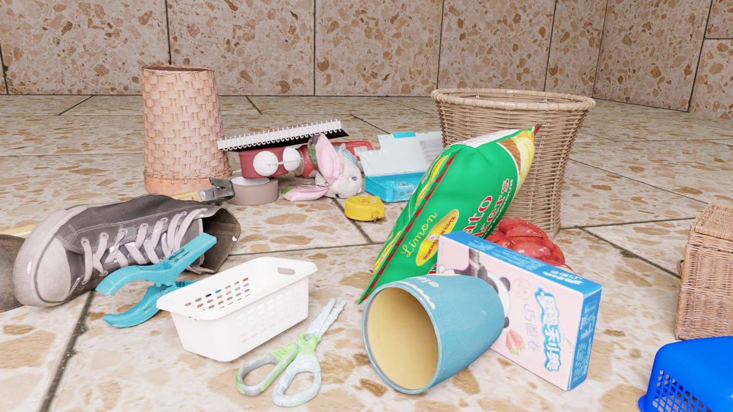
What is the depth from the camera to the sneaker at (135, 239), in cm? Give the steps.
Opposite edges: (12, 267), (237, 221)
True span parallel to the image plane: about 24.5 cm
Apparent span = sqrt((237 - 12)^2 + (267 - 221)^2) = 230 px
Focal length: about 530 px
Distance from the camera = focal length * true span / apparent span = 530 * 24.5 / 230 = 56.5 cm
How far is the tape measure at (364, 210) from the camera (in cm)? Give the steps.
Opposite edges: (344, 208), (384, 209)
True span parallel to the image plane: about 6.2 cm
Apparent span = sqrt((384 - 344)^2 + (209 - 208)^2) = 40 px
Distance from the camera = focal length * true span / apparent span = 530 * 6.2 / 40 = 82.2 cm
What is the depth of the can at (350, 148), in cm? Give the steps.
Opposite edges: (299, 153), (373, 148)
True span parallel to the image plane: about 15.1 cm
Apparent span = sqrt((373 - 299)^2 + (153 - 148)^2) = 74 px
Distance from the camera = focal length * true span / apparent span = 530 * 15.1 / 74 = 108.1 cm
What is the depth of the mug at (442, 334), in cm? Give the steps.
Opposite edges: (362, 324), (505, 324)
True span parallel to the image plane: about 12.1 cm
Apparent span = 505 - 362 = 143 px
Distance from the camera = focal length * true span / apparent span = 530 * 12.1 / 143 = 44.8 cm
